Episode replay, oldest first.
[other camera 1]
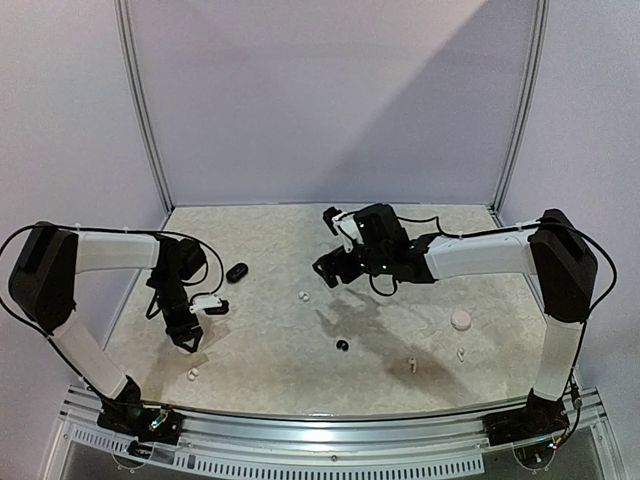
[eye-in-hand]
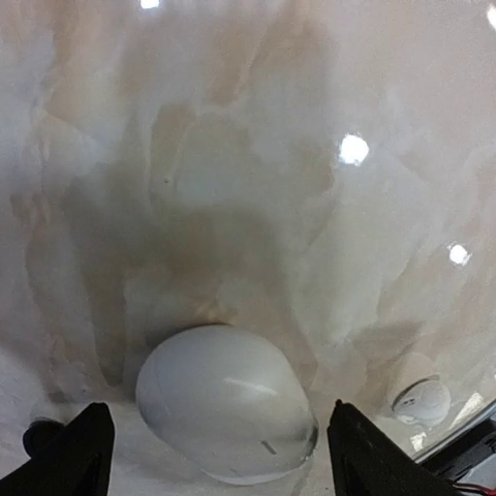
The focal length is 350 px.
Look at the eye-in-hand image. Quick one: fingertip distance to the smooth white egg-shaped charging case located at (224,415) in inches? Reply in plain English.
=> Straight-line range from the fingertips to the smooth white egg-shaped charging case located at (224,415): 0.9 in.
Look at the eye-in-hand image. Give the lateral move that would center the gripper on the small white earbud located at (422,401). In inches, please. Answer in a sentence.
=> Seen from the wrist camera, the small white earbud located at (422,401) is offset from the fingertips by 3.1 in right.
